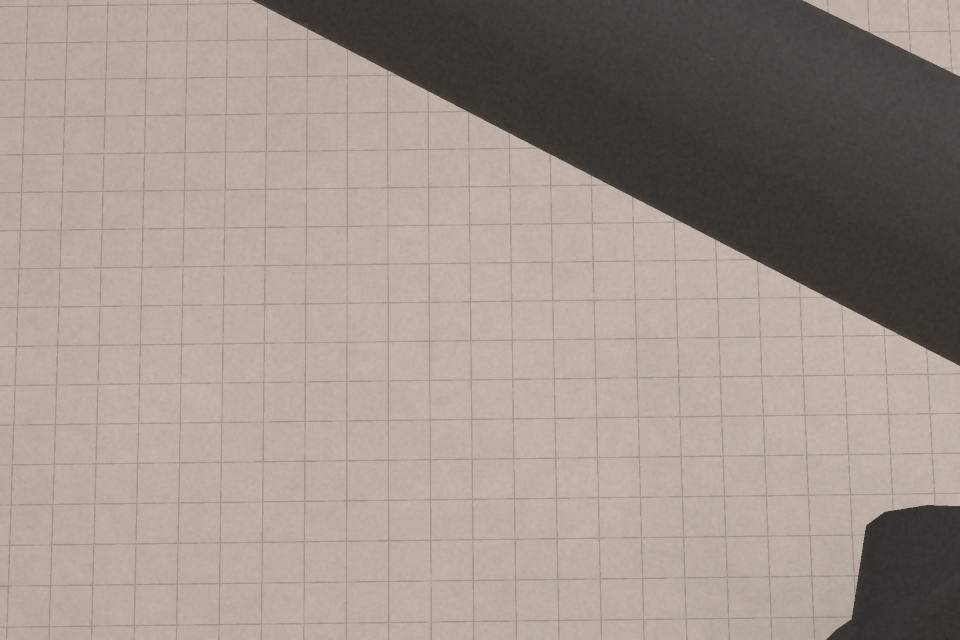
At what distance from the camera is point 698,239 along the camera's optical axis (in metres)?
1.07

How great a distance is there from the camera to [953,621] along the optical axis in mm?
861

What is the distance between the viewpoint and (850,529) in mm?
1043

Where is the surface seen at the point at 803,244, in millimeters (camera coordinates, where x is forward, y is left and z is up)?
(718, -64, 15)

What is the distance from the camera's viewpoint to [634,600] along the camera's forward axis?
3.401ft

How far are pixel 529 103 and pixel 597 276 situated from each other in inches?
12.99

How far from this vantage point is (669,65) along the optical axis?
0.72 meters

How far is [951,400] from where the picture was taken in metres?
1.06

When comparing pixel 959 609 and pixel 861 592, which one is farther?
pixel 861 592

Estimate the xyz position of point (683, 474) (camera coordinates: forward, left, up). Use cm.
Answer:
(104.9, -5.9, -4.4)

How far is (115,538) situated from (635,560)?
14.9 cm

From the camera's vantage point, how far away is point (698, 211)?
0.73 meters

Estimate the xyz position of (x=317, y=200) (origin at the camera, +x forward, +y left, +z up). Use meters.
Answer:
(1.078, 0.048, 0.035)

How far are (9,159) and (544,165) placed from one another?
0.16 metres

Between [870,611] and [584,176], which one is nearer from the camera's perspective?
[870,611]

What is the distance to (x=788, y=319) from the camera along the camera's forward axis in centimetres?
106.4

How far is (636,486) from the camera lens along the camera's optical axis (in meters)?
1.05

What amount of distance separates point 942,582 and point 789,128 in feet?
0.71

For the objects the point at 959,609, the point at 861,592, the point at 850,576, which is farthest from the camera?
the point at 850,576

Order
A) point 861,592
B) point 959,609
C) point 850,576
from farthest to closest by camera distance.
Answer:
point 850,576 → point 861,592 → point 959,609

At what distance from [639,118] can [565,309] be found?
34.0 cm

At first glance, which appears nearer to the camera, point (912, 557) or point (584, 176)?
point (912, 557)

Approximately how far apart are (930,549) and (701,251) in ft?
0.63
